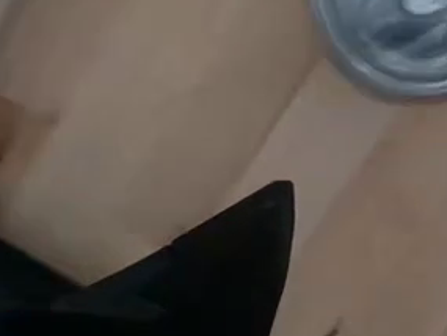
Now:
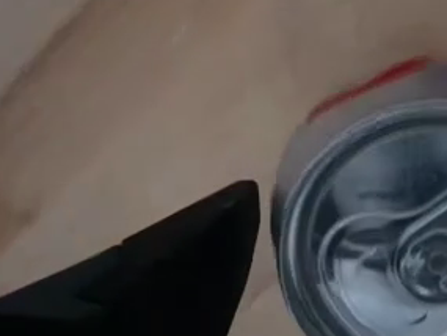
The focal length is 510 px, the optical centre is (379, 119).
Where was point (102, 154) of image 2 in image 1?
[104, 47]
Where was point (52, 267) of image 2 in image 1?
[82, 161]
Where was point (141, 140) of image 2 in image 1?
[135, 26]
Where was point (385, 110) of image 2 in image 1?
moved
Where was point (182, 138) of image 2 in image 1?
[170, 16]
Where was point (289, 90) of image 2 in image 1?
out of view
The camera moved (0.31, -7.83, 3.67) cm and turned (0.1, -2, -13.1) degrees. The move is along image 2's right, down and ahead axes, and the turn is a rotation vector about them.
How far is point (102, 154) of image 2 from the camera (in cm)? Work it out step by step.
Match in image 1: (104, 47)
Lens distortion: small
Without the rotation = (104, 47) rotated by (-0.1, 2, 13.1) degrees = (149, -8)
Disparity in y = -8 - 154 = -162 px
Pixels from centre = -8 - 119 = -127 px
Depth = (focal length * move down - pixels from centre * move ahead) / disparity = (510 * (-7.83) - (-127) * 3.67) / (-162) = (-3993.3 - (-466.09)) / (-162) = -3527.21 / (-162) = 21.8 cm
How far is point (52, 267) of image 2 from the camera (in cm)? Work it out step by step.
Match in image 1: (82, 161)
Lens distortion: too large to triangulate
Depth by eye ~ 22.5 cm
